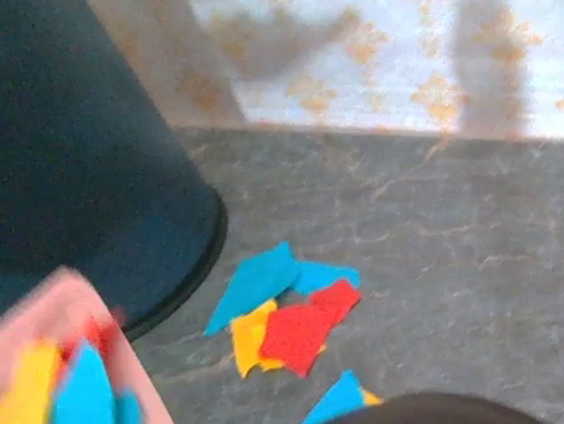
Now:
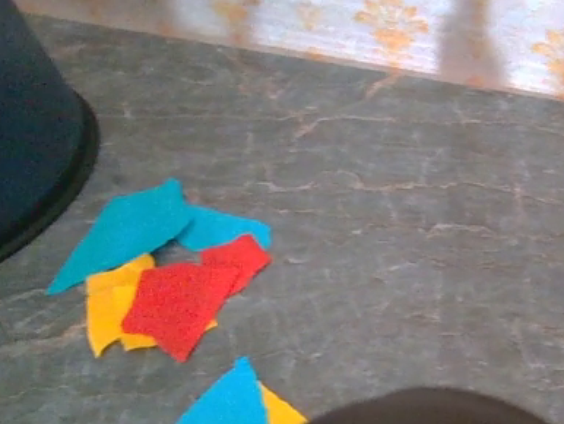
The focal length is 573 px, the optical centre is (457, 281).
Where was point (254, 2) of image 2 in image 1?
[332, 96]
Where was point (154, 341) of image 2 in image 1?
[282, 363]
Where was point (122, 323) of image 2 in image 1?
[258, 352]
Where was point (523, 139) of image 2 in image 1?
[555, 180]
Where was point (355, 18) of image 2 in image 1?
[411, 99]
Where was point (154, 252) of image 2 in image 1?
[276, 298]
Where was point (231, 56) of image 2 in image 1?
[318, 140]
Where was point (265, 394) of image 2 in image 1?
[365, 396]
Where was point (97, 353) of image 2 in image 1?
[243, 374]
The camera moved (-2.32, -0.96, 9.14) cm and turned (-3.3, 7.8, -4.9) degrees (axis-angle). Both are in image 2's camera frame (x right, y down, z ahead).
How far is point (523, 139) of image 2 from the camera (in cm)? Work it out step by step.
In image 1: (555, 180)
Lens distortion: small
Corrected for the turn = (555, 180) rotated by (3.3, -7.8, 4.9) degrees = (486, 153)
Shift in x = 486 - 523 = -37 px
Pixels from centre = 486 - 457 = 29 px
Depth = (focal length × move right - pixels from centre × move ahead) / shift = (573 × (-2.32) - 29 × 9.14) / (-37) = (-1329.36 - 265.06) / (-37) = -1594.42 / (-37) = 43.1 cm
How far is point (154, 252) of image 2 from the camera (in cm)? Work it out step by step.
In image 1: (276, 298)
Lens distortion: small
Corrected for the turn = (276, 298) rotated by (3.3, -7.8, 4.9) degrees = (186, 245)
Shift in x = 186 - 154 = 32 px
Pixels from centre = 186 - 457 = -271 px
Depth = (focal length × move right - pixels from centre × move ahead) / shift = (573 × (-2.32) - (-271) × 9.14) / 32 = (-1329.36 - (-2476.94)) / 32 = 1147.58 / 32 = 35.9 cm
